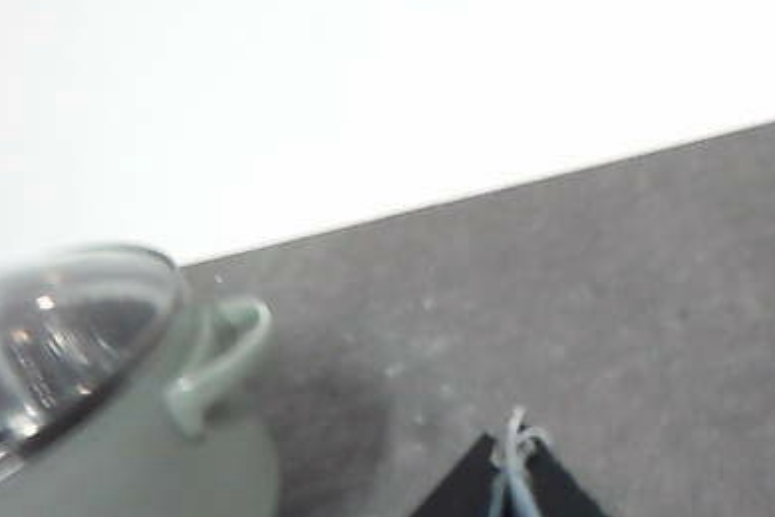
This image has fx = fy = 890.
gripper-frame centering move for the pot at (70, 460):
16 cm to the left / 10 cm down.
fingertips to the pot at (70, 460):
25 cm.
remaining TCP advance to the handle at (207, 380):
21 cm.
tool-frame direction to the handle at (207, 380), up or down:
Down.
